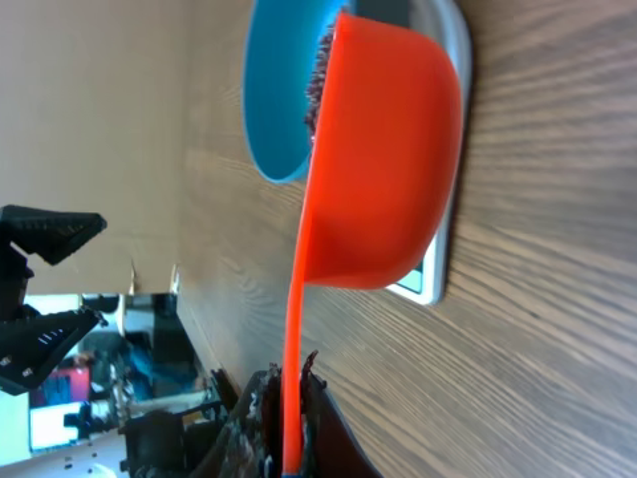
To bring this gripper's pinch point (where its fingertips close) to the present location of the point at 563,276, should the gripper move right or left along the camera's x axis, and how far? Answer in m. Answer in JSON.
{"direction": "right", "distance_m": 0.132}

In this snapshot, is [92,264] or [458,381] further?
[92,264]

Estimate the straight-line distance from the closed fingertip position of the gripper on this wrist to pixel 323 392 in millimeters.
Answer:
16

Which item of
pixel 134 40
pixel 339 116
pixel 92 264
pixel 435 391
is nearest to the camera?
pixel 339 116

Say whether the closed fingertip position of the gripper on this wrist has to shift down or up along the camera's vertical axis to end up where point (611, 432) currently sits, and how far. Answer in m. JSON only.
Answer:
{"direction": "down", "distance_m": 0.056}

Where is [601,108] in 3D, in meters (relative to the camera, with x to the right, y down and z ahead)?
(0.137, -0.063, 0.213)

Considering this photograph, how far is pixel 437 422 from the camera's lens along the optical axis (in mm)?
304

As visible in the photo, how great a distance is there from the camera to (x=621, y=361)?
20.4 centimetres

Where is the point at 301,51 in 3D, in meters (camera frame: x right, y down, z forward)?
(-0.014, -0.158, 0.359)

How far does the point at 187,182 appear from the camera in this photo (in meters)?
1.019

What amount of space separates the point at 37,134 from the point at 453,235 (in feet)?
2.975

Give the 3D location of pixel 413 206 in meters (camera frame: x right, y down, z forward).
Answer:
(0.022, -0.008, 0.102)

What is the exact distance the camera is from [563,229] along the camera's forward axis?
229mm

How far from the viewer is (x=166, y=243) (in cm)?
107.1

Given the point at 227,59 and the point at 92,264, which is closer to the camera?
the point at 227,59

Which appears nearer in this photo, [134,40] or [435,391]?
[435,391]

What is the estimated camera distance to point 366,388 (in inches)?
14.87

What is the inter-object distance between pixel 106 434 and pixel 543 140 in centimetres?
59.1

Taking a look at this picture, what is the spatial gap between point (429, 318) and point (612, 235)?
134 millimetres

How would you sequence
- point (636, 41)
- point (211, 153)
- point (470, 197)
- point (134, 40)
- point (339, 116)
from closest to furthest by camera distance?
point (339, 116) < point (636, 41) < point (470, 197) < point (211, 153) < point (134, 40)

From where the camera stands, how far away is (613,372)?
20.7cm

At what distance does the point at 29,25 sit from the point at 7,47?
59 millimetres

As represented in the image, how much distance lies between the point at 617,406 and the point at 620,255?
70 mm

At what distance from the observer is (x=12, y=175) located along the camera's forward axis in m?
0.859

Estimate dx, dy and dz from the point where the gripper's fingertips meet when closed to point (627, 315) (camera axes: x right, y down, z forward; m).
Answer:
(0.146, 0.000, 0.107)

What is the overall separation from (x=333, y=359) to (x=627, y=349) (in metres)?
0.267

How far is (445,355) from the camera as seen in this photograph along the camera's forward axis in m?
0.299
